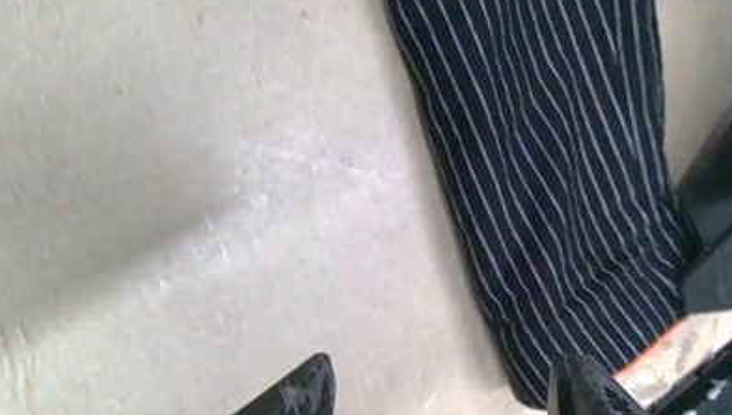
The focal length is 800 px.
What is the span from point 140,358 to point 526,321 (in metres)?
0.111

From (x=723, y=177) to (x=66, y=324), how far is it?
0.688 ft

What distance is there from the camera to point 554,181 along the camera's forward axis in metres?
0.234

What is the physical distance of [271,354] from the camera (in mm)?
217

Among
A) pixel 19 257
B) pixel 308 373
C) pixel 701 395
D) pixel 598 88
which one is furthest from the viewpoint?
pixel 701 395

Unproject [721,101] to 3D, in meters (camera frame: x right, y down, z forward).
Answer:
(0.136, -0.041, 0.291)

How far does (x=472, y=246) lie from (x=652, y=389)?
4.86 inches

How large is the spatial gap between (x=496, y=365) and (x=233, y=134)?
117 mm

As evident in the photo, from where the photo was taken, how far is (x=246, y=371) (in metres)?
0.215

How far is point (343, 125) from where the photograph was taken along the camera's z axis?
0.215 metres

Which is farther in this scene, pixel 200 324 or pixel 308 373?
pixel 200 324

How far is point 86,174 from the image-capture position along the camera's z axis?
0.613 feet

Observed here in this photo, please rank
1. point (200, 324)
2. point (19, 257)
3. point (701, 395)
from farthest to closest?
point (701, 395) > point (200, 324) > point (19, 257)

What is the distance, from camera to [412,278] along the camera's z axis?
23.5 centimetres

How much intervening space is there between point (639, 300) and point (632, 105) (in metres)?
0.063

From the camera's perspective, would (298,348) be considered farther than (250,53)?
Yes

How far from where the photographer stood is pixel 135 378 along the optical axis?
20.1 centimetres

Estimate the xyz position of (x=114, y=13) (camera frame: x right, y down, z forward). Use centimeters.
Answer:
(-5.3, -4.1, 18.3)

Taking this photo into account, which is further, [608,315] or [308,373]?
[608,315]

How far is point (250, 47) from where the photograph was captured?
19.9 centimetres

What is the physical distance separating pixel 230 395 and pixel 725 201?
0.178m

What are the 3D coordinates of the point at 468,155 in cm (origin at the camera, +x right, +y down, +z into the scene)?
(2.9, -1.5, 22.5)

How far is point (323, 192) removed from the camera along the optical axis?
0.706 ft
